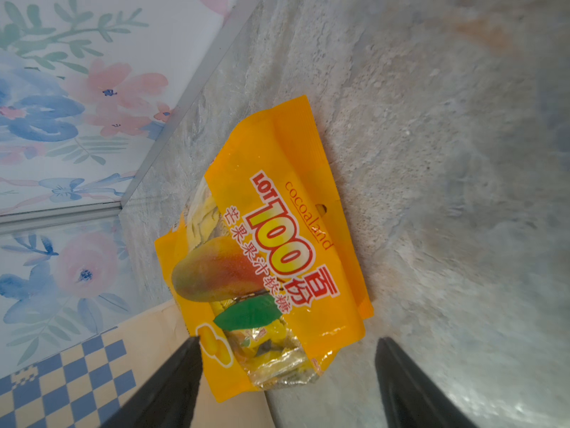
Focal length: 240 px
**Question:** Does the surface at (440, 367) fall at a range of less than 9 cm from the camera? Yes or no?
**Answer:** No.

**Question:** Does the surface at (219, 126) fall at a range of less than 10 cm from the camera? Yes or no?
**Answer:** No.

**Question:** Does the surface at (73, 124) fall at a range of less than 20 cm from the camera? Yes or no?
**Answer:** No.

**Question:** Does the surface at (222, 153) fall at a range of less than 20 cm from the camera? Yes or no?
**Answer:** Yes.

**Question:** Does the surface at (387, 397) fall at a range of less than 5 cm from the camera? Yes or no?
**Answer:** No.

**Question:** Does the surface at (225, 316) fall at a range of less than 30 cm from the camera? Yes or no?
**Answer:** Yes.

